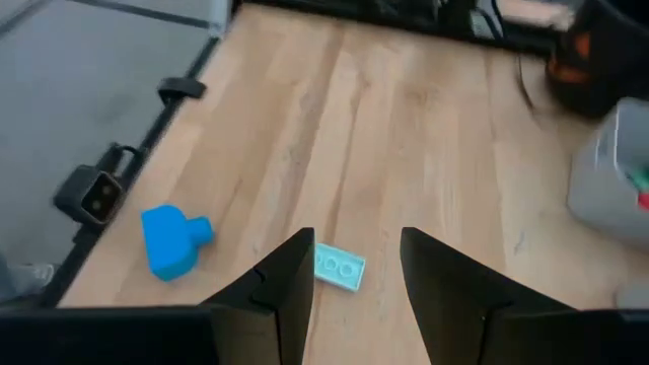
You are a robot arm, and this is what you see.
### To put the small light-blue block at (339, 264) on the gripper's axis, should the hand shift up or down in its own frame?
down

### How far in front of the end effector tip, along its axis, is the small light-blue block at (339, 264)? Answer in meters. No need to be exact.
0.18 meters

